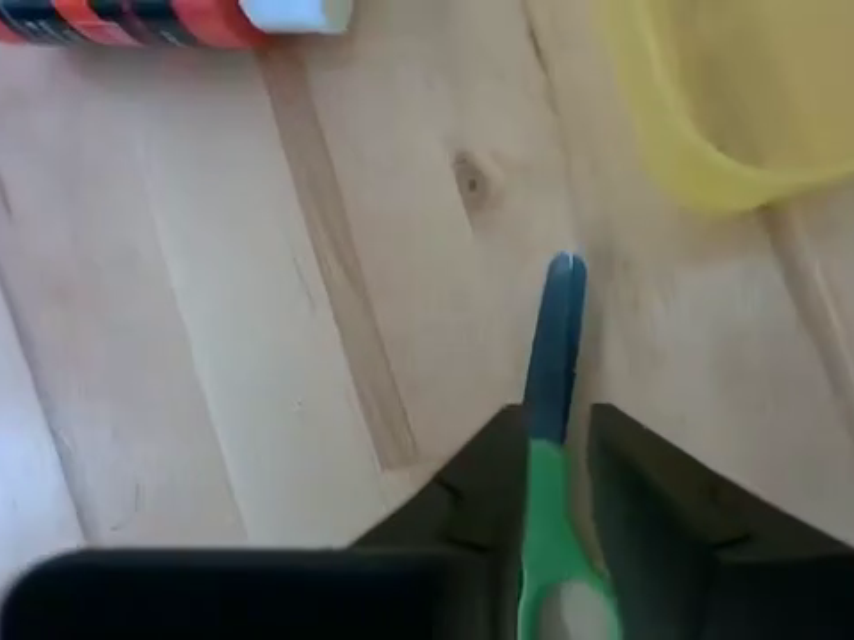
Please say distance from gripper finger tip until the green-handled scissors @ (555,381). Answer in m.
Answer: Measured at the fingertips, my distance to the green-handled scissors @ (555,381) is 0.038 metres.
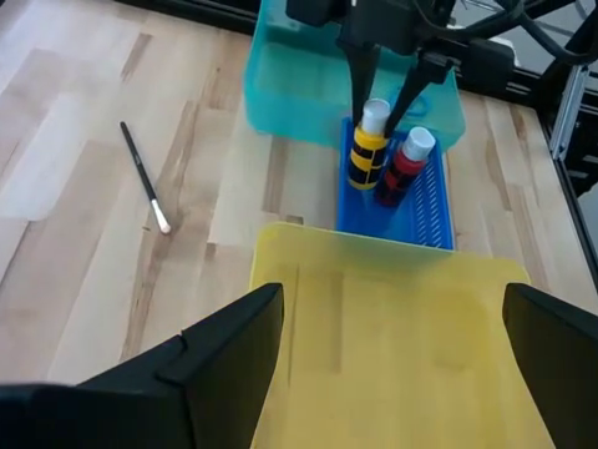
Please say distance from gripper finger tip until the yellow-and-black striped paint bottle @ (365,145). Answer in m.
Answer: Measured at the fingertips, my distance to the yellow-and-black striped paint bottle @ (365,145) is 0.293 metres.
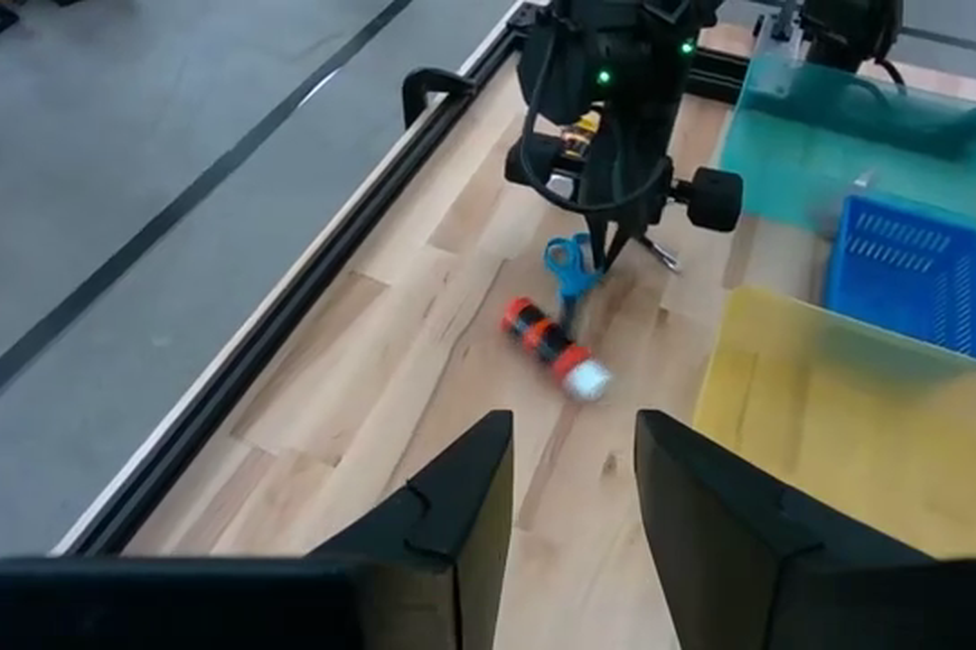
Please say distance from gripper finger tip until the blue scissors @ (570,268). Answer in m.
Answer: Measured at the fingertips, my distance to the blue scissors @ (570,268) is 0.390 metres.
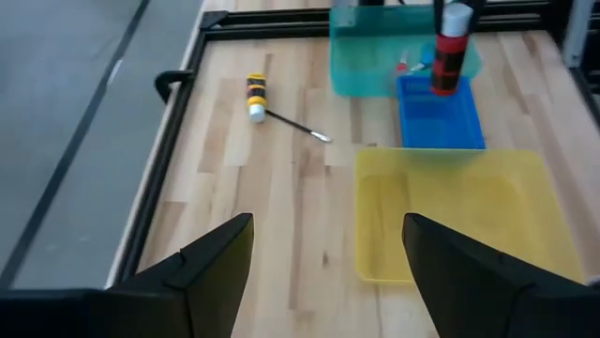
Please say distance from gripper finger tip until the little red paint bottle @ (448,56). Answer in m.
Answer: Measured at the fingertips, my distance to the little red paint bottle @ (448,56) is 0.302 metres.
